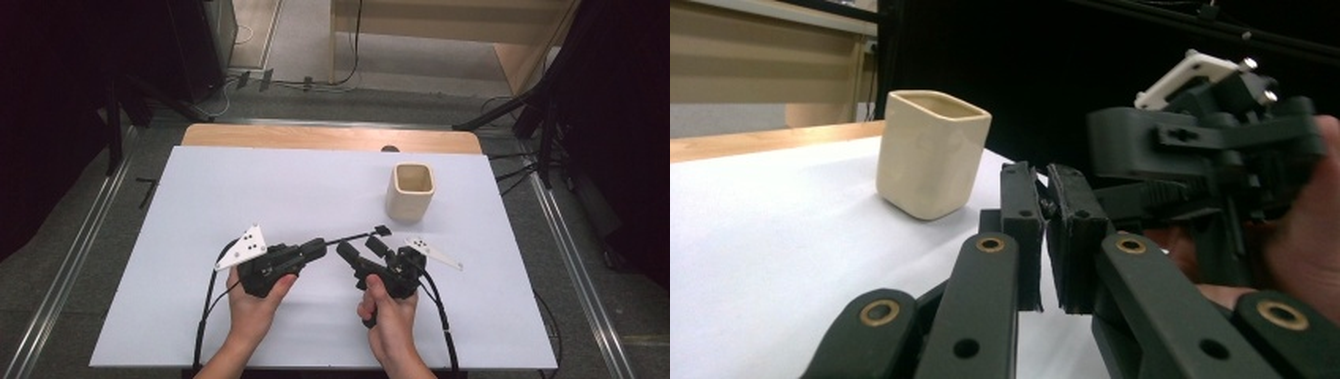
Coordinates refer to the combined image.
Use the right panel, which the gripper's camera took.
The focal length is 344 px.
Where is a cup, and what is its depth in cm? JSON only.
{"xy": [931, 155], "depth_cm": 30.5}
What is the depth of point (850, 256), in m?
0.27
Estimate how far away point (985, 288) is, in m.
0.06
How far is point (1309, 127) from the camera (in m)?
0.13
